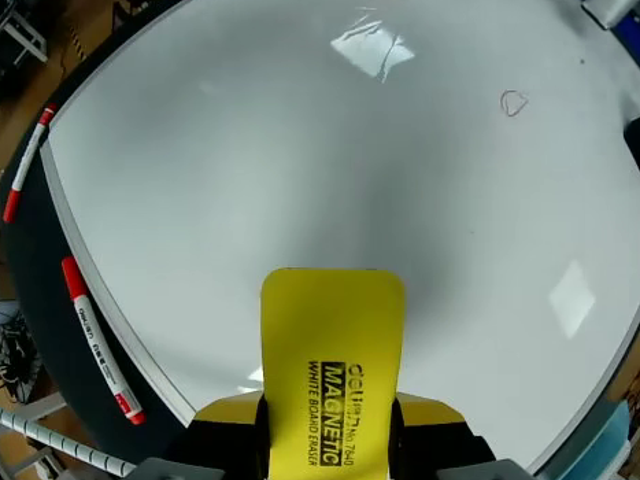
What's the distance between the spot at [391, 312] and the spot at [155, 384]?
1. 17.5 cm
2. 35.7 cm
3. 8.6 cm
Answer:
1.
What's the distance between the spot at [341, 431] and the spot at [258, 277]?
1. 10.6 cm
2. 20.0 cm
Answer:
1.
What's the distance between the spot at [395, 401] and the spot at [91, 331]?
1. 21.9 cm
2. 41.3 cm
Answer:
1.
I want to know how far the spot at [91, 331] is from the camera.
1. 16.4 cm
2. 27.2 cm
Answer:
1.
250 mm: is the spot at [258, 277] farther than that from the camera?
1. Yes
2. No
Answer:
2.
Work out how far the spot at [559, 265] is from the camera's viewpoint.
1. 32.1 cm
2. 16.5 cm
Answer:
2.
